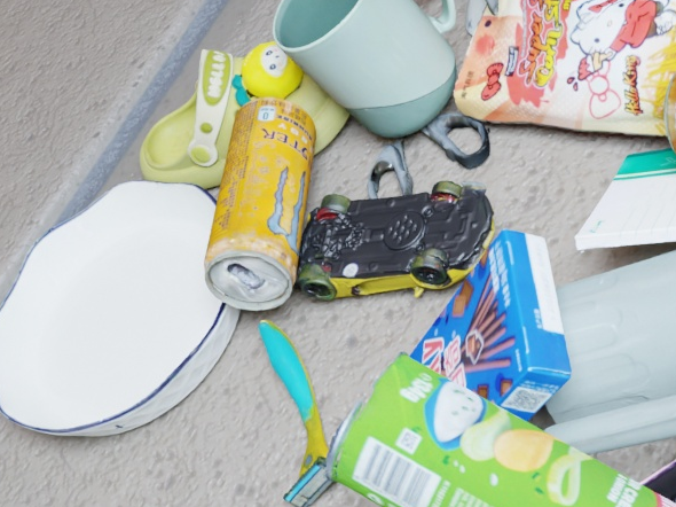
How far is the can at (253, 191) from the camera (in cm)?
69.8
